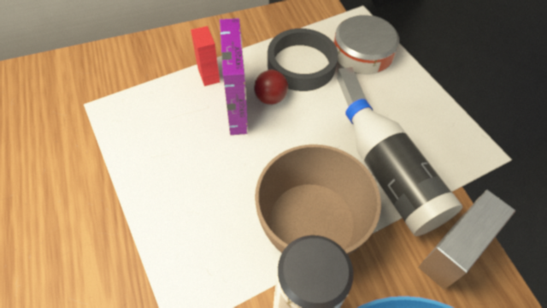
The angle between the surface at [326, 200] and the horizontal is 0°.
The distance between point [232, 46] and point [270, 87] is 7.9 cm.
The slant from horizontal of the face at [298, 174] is 74°.
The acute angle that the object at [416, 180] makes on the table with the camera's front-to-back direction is 27°.
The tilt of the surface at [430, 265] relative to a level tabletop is 90°.
